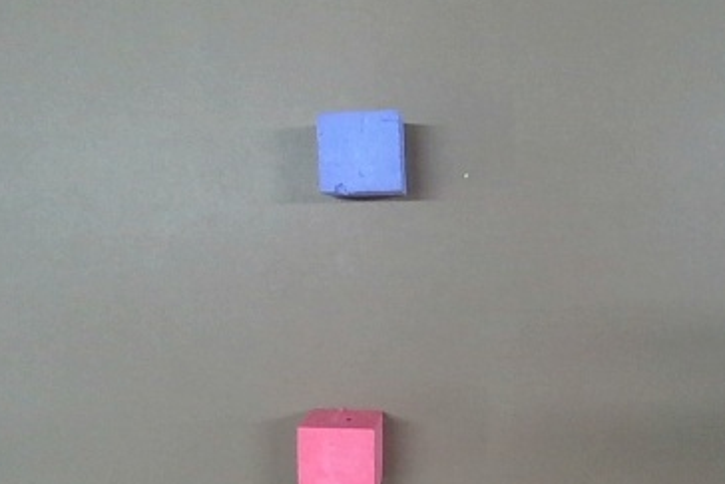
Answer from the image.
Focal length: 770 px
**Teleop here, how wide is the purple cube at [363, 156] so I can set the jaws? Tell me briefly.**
Edge to edge, the purple cube at [363, 156] spans 6.4 cm.

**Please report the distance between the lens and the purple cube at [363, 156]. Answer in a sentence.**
The distance between the camera and the purple cube at [363, 156] comes out to 56.9 cm.

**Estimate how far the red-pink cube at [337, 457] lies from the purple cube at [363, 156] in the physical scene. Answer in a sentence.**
Measured point to point, the purple cube at [363, 156] and the red-pink cube at [337, 457] are 22.8 cm apart.

